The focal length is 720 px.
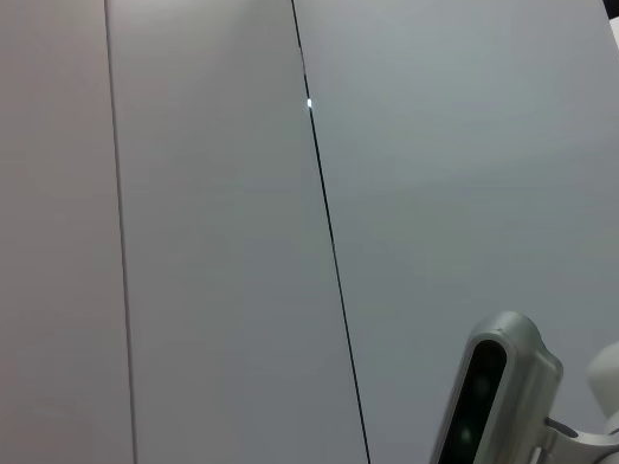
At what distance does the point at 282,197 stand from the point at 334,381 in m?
0.220

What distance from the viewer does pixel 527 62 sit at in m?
0.847

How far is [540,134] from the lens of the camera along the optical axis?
829 millimetres

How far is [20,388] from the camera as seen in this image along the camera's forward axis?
457 millimetres

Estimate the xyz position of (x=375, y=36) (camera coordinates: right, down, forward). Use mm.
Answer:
(85, -252, 931)

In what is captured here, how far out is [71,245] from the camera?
1.745 ft

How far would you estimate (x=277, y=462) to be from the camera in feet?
2.233

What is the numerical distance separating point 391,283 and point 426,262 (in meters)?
0.051

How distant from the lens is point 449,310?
0.842 m

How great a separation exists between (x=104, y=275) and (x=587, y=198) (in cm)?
53.0

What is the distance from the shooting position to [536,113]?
83.4cm

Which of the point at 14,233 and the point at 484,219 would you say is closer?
the point at 14,233

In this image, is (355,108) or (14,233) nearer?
(14,233)

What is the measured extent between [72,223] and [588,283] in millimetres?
543

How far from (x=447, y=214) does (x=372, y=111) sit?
0.169 m

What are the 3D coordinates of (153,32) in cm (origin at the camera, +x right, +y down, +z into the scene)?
(-15.1, -19.4, 70.6)

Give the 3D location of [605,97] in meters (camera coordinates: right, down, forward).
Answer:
(0.328, -0.149, 0.807)

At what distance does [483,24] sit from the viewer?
0.875 meters

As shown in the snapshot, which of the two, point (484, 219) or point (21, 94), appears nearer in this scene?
point (21, 94)

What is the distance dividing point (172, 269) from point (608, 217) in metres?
0.476

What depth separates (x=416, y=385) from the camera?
0.844 metres
